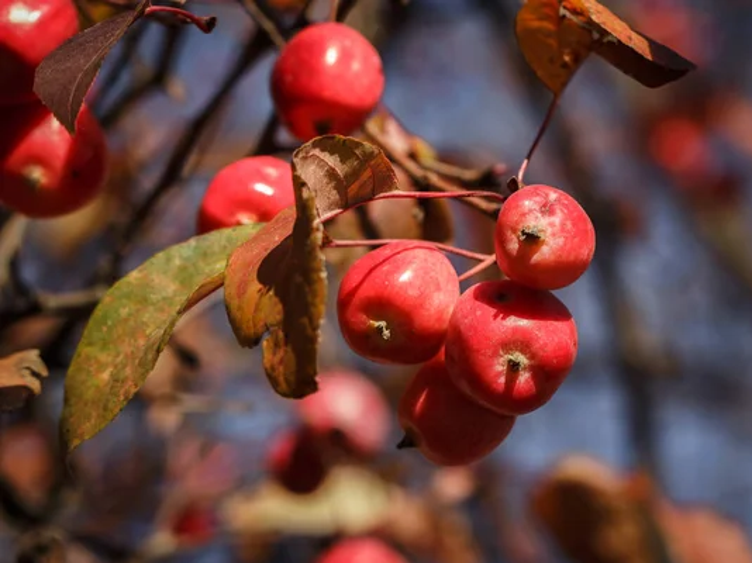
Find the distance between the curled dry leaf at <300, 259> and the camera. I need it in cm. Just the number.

28.1

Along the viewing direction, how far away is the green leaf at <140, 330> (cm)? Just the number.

31.5

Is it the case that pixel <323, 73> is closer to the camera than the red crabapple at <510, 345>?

No.

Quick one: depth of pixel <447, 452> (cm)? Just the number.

32.6

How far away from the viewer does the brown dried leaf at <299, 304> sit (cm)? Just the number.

28.3

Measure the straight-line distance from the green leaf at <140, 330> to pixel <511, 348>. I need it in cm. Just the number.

7.9

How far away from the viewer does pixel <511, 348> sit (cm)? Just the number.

30.3

